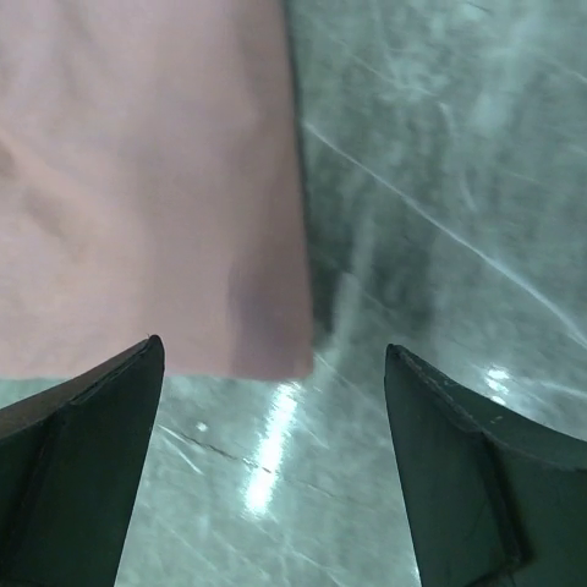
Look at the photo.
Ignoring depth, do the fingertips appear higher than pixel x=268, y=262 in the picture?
No.
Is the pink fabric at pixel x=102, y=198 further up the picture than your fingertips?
Yes.
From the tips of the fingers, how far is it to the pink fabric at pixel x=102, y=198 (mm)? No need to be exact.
Around 133 millimetres to the pink fabric.
